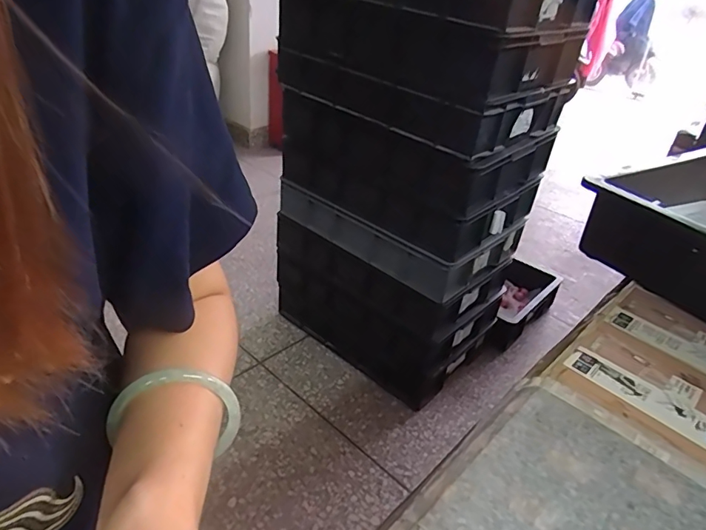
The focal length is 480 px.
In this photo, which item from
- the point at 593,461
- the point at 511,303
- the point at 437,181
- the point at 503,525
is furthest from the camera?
the point at 511,303

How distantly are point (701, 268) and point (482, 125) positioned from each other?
54.2 cm

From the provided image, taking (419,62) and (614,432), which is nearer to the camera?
(614,432)

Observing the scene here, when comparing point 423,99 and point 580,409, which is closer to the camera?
point 580,409

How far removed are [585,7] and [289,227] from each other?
1009mm

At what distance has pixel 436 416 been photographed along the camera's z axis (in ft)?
4.460

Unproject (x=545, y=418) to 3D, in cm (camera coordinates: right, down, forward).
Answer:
(14.0, 11.2, 35.1)

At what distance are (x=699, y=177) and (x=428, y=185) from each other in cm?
48.6

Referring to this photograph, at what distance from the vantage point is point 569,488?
1.009 feet

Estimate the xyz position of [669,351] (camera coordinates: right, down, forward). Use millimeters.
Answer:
(293, 80, 448)

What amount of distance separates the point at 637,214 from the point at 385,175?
27.79 inches

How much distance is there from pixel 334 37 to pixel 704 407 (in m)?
1.052

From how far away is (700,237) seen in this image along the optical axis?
0.472m

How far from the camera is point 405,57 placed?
1.034 meters

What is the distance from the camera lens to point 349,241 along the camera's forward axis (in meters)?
1.330

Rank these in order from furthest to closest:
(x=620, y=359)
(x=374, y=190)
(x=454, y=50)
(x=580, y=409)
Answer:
(x=374, y=190) → (x=454, y=50) → (x=620, y=359) → (x=580, y=409)

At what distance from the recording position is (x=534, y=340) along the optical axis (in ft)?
5.609

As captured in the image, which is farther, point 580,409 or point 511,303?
point 511,303

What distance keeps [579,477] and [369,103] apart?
100.7 cm

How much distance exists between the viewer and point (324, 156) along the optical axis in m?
1.297

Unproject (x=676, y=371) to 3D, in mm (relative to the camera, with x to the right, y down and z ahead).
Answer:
(281, 93, 420)

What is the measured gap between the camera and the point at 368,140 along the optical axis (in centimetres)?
116.6

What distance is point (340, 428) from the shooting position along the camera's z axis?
1285 millimetres
